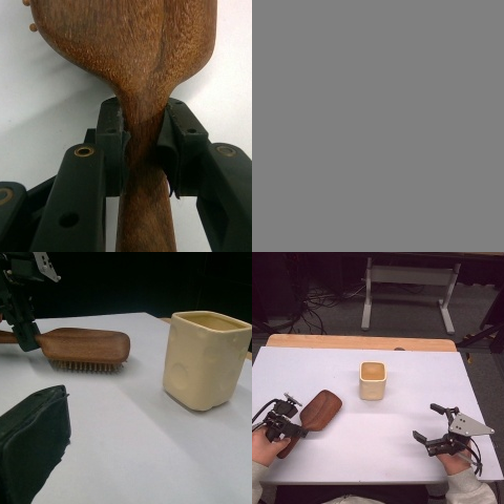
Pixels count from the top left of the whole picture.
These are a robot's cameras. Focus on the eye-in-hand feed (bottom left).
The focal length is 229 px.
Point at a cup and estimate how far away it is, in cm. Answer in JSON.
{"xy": [206, 359], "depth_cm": 25.2}
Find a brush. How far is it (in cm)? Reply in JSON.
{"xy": [80, 345], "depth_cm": 34.3}
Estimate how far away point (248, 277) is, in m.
1.418
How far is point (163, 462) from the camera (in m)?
0.218
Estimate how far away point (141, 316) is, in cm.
68.6
